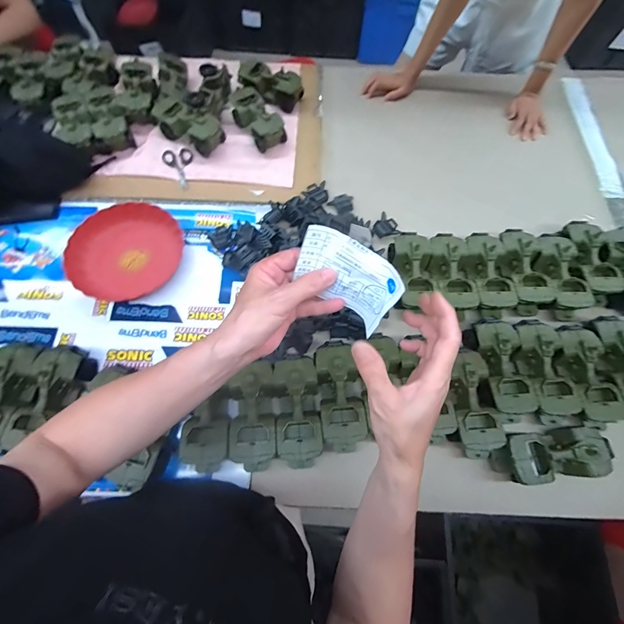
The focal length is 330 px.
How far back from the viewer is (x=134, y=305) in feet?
2.28

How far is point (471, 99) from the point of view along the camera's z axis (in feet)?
3.09

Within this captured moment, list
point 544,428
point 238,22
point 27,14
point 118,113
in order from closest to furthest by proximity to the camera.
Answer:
point 544,428, point 118,113, point 27,14, point 238,22

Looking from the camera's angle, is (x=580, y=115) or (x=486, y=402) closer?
(x=486, y=402)

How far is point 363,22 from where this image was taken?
1.84 metres

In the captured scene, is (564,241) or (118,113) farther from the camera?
(118,113)

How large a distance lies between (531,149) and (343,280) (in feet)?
3.05

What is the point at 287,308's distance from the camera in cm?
28.5

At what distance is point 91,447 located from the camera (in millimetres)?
297

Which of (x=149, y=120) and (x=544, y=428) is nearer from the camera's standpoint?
(x=544, y=428)

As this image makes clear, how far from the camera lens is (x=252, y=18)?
1.91 metres

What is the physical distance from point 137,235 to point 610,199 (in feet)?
3.80

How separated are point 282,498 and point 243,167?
0.77 m

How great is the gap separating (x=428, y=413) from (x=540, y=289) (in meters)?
0.56

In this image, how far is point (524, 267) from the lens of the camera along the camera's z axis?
69.0 centimetres

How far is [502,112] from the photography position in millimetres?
924

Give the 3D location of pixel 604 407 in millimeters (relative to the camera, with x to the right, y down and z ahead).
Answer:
(518, 170, 578)

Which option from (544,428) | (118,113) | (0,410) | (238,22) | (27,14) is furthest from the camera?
(238,22)

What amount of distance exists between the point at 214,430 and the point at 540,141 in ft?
3.59

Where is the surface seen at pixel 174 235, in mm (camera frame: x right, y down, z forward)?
(-315, -176, 750)

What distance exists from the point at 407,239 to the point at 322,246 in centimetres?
47.0

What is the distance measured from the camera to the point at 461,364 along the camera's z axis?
601 millimetres

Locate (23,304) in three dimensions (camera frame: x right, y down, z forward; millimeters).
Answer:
(-614, -17, 695)
